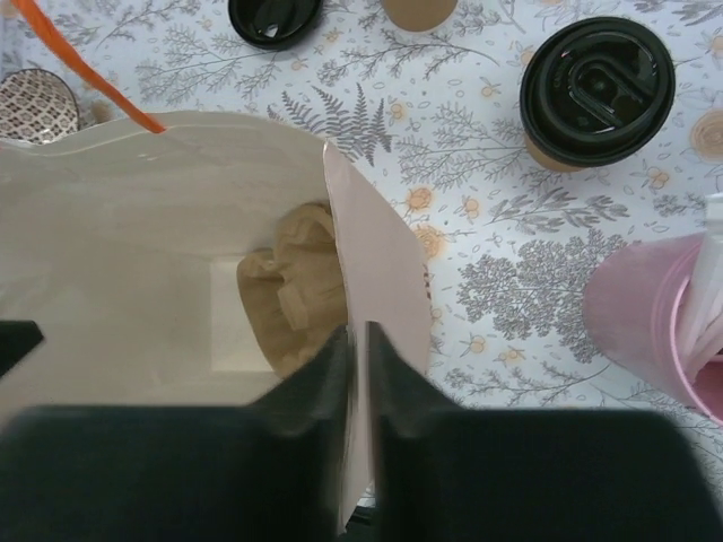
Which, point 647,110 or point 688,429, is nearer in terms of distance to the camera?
point 647,110

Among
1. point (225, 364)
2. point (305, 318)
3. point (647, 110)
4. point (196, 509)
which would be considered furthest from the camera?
point (225, 364)

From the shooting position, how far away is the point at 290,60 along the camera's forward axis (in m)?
0.42

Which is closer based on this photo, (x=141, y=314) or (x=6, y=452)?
(x=6, y=452)

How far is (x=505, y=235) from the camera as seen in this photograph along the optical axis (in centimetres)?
37.2

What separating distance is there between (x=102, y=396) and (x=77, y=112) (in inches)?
11.24

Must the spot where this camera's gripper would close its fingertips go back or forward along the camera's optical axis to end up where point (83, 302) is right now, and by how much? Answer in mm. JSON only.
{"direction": "forward", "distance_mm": 134}

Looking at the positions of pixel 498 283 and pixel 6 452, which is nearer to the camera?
pixel 6 452

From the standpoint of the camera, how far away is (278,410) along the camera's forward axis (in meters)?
0.08

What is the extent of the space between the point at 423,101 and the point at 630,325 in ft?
0.81

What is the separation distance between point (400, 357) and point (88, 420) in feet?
0.27

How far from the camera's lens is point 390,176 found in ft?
1.29

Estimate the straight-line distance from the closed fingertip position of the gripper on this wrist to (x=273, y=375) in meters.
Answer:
0.28

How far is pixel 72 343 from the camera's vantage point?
0.898 feet

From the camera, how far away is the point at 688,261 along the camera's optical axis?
0.21 m

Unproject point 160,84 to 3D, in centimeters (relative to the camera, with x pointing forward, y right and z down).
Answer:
(44.8, -20.5, -19.6)

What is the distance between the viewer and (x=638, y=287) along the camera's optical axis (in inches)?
10.11

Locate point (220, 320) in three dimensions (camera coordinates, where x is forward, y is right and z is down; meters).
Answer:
(0.424, -0.135, 0.042)

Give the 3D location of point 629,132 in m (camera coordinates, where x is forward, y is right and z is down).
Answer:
(0.257, 0.157, -0.084)

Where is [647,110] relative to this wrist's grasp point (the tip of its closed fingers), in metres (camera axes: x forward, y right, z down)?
(0.102, 0.165, -0.114)

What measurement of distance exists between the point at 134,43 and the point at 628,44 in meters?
0.45

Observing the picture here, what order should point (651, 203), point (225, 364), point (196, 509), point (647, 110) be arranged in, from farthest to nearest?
point (225, 364), point (651, 203), point (647, 110), point (196, 509)

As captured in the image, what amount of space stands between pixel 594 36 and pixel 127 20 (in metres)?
0.45

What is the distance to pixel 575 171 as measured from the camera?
348 mm

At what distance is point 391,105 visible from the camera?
15.54 inches

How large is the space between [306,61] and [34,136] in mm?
299

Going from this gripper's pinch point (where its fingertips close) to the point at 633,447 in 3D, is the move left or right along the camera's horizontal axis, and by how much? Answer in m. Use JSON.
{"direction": "right", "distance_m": 0.021}
